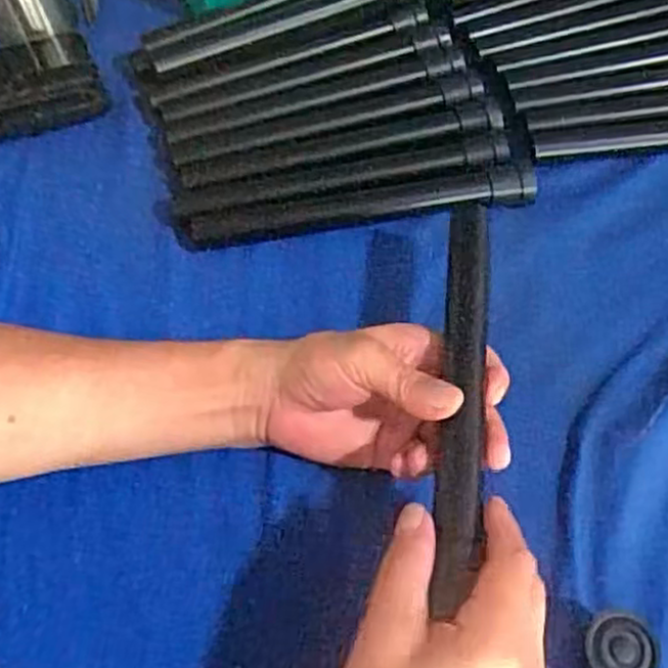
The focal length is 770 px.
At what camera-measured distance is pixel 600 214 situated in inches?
21.46

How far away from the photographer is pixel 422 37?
63.8 cm

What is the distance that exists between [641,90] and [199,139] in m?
0.357

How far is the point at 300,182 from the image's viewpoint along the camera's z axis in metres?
0.565

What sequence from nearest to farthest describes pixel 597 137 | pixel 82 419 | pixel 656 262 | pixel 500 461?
1. pixel 500 461
2. pixel 82 419
3. pixel 656 262
4. pixel 597 137

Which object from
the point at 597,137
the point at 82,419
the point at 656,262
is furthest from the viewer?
the point at 597,137

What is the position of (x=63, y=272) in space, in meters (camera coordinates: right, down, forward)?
(-0.190, -0.047, 0.593)

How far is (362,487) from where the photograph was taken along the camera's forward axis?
0.459m

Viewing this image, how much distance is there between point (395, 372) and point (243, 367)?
0.290 feet

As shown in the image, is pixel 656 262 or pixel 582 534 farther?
pixel 656 262

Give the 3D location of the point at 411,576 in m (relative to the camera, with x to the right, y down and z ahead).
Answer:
(0.035, 0.104, 0.343)

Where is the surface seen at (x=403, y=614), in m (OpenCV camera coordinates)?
(0.031, 0.116, 0.333)

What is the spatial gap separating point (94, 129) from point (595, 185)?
38.8cm

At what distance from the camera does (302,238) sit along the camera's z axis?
1.806ft

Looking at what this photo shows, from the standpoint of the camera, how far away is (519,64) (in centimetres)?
61.7

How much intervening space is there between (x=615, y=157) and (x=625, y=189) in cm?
3.3

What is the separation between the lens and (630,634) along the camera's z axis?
1.218 feet

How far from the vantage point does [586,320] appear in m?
0.499

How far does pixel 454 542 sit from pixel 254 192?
0.287 meters

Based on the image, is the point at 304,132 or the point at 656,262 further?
the point at 304,132

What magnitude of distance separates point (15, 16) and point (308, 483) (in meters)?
0.479

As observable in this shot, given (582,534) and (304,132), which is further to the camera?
(304,132)

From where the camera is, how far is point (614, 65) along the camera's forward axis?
23.91 inches
